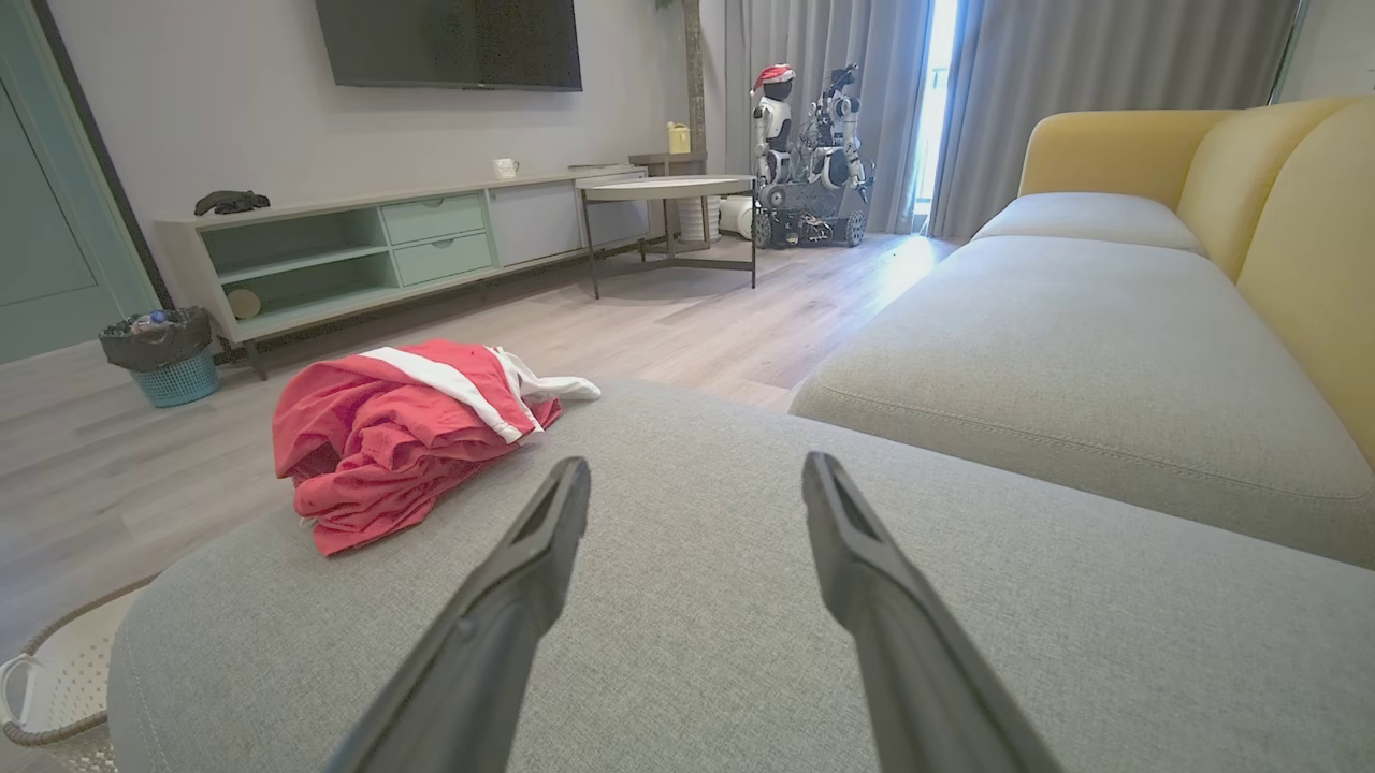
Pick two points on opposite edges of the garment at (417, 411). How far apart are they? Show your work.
True span ≈ 13.3 cm
Endpoints: (375, 350), (465, 479)
Apparent span = sqrt((465 - 375)^2 + (479 - 350)^2) = 157 px
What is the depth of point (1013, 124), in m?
3.00
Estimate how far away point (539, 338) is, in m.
1.94
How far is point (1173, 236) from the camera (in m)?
1.35
